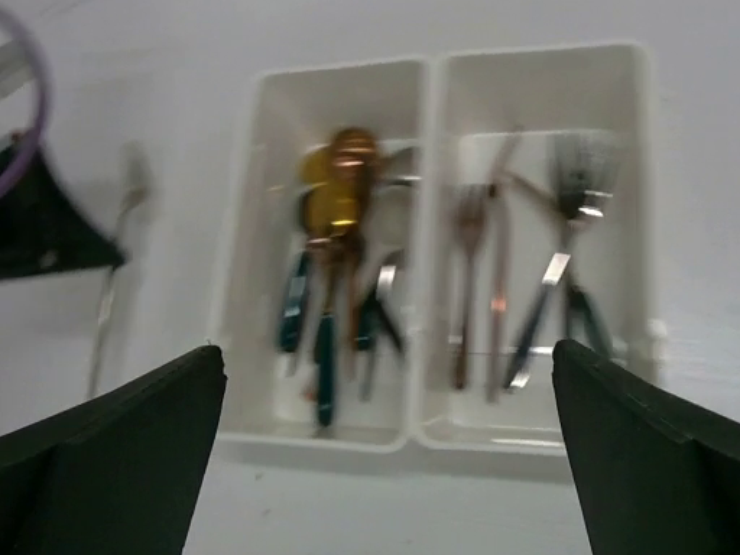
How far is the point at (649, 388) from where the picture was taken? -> I'd say 10.3 centimeters.
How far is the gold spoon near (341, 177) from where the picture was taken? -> I'd say 45.7 centimeters.
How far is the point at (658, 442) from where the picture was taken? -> I'd say 8.3 centimeters.
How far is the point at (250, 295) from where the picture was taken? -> I'd say 43.4 centimeters.
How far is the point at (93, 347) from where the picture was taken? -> I'd say 51.9 centimeters.
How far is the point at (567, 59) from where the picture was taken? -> I'd say 37.7 centimeters.
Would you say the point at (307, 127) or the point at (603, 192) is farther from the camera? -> The point at (307, 127), it's more distant.
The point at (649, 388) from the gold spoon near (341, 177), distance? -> I'd say 37.6 centimeters.
